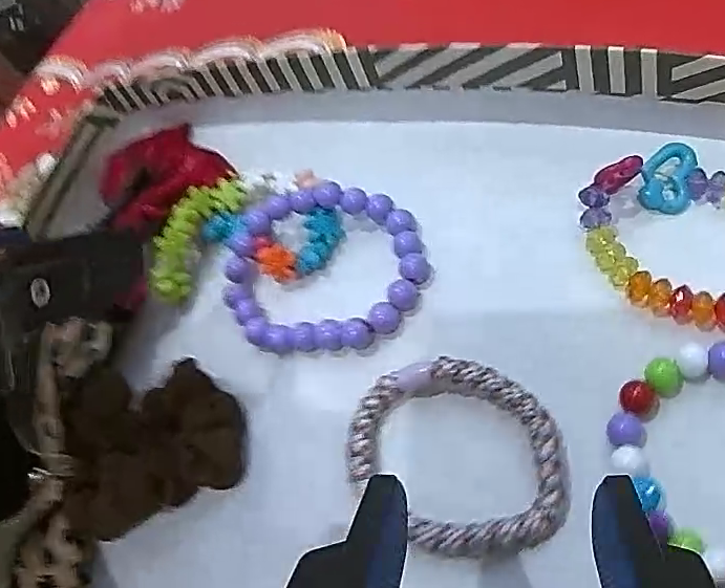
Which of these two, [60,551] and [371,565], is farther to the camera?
[60,551]

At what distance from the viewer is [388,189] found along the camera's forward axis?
0.23 metres

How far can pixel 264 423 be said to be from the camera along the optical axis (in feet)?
0.66

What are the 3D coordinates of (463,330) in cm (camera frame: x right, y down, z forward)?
(3.0, 1.1, 19.1)

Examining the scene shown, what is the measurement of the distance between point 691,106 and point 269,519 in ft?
0.60

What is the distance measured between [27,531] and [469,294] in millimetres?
167

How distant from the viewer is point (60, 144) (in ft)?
1.18

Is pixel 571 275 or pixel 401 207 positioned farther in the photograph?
pixel 401 207

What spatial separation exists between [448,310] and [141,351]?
122 millimetres

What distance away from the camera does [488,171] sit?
0.21m

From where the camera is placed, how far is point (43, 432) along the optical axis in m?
0.21

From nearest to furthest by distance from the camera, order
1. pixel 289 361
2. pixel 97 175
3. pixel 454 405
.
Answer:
pixel 454 405
pixel 289 361
pixel 97 175

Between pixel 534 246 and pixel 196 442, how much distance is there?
0.12 meters

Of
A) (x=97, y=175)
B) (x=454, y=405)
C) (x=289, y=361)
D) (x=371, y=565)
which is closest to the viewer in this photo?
(x=371, y=565)

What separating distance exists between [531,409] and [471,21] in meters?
0.18

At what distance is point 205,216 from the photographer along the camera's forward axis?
0.791 ft

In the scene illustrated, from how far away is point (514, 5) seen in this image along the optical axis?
0.858ft

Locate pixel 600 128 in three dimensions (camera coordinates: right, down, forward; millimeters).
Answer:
(79, -58, 205)

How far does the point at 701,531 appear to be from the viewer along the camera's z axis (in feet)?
0.45

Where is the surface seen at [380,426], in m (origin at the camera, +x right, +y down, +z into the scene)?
(0.005, 0.038, 0.186)

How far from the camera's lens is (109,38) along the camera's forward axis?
40.4cm

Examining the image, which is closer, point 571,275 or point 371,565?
point 371,565

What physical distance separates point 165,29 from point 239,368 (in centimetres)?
26.5
